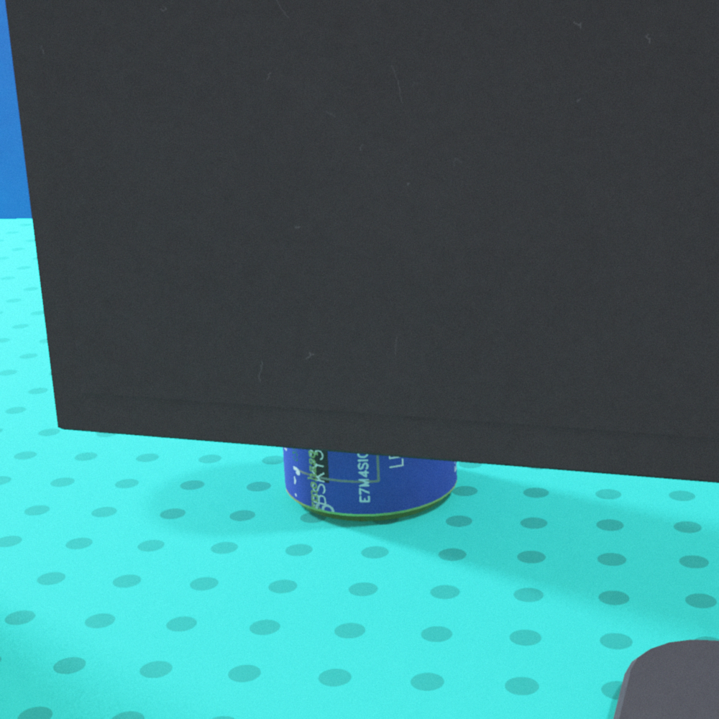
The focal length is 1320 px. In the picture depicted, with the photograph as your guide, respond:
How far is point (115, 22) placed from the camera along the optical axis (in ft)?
1.064

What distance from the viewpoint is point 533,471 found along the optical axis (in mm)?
582

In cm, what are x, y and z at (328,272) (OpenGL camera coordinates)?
(-0.8, 2.2, -32.7)

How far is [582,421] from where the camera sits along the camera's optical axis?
319 millimetres

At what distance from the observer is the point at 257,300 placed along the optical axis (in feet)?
1.102

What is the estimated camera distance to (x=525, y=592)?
0.477m

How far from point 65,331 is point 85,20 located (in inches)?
3.27

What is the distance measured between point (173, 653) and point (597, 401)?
0.199 m

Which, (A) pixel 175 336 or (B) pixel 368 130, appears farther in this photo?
(A) pixel 175 336

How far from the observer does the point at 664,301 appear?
30.4cm

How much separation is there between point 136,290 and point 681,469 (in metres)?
0.145

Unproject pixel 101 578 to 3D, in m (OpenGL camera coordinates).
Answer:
(-0.098, -0.083, -0.503)

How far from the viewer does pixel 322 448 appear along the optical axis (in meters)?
0.344

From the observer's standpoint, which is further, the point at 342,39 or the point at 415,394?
the point at 415,394

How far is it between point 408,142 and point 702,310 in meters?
0.078

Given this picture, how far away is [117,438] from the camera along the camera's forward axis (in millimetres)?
642

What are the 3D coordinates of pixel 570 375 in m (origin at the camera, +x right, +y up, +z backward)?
(0.050, -0.004, -0.316)

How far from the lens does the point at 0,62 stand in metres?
1.123

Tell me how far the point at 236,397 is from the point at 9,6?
4.50 inches

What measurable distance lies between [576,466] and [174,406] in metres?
0.108
